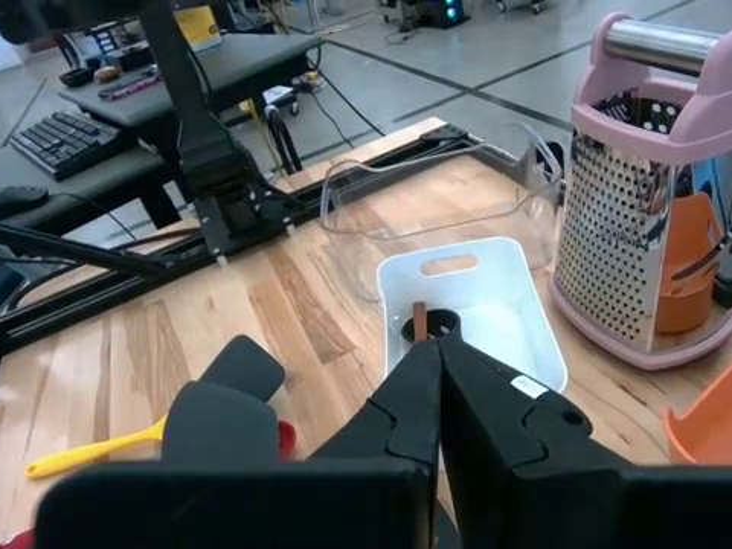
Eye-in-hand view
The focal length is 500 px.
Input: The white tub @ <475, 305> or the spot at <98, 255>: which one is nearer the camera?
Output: The white tub @ <475, 305> is closest.
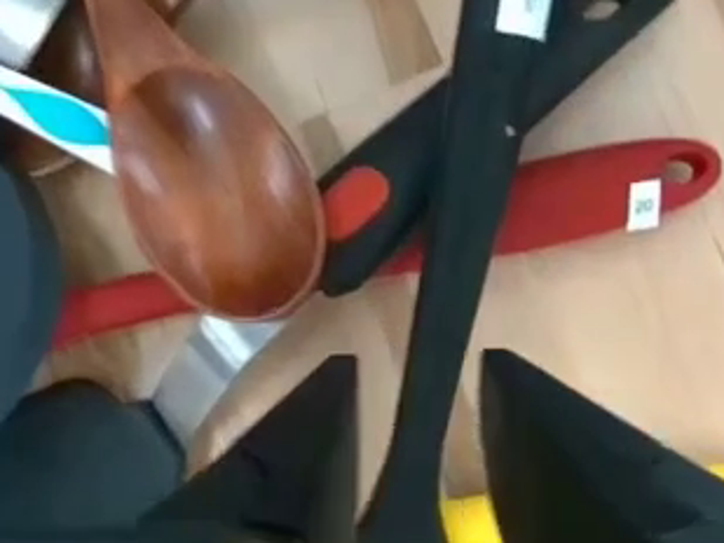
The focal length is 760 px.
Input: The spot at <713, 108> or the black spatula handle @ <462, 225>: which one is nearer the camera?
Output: The black spatula handle @ <462, 225> is closest.
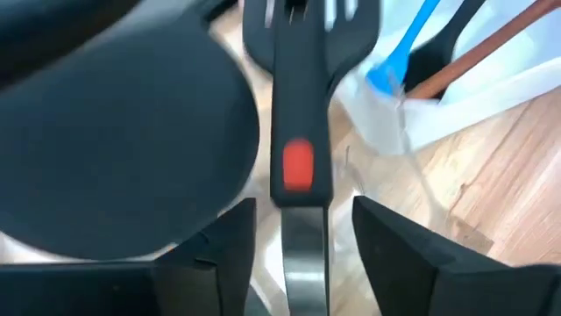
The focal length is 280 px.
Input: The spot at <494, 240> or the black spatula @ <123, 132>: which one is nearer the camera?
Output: The black spatula @ <123, 132> is closest.
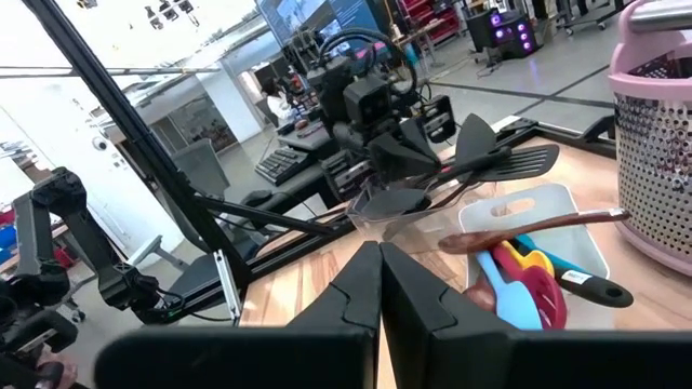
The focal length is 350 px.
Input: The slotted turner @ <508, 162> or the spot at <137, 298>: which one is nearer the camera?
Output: The slotted turner @ <508, 162> is closest.
